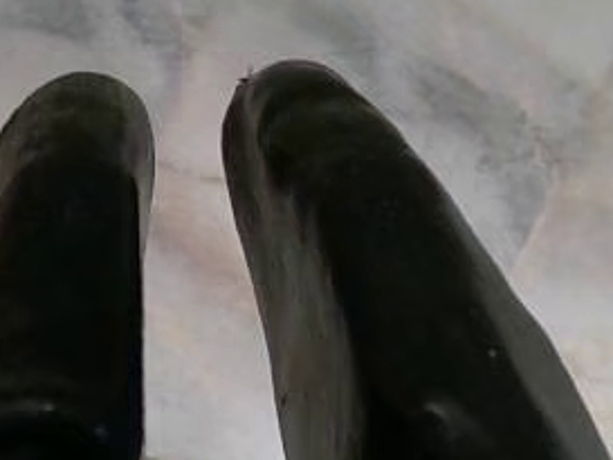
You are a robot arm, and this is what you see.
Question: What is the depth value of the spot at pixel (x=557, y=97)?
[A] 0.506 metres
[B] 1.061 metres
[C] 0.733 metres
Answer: C

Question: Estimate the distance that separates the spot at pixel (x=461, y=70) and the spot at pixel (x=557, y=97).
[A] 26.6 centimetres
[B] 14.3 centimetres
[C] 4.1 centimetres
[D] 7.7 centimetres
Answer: D

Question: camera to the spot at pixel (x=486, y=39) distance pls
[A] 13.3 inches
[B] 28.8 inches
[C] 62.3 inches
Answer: B

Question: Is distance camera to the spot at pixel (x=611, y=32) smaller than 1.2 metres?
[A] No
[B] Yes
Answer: B

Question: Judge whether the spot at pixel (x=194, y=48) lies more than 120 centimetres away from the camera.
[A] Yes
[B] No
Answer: B

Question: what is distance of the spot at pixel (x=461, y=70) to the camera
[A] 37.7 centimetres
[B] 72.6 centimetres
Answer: B

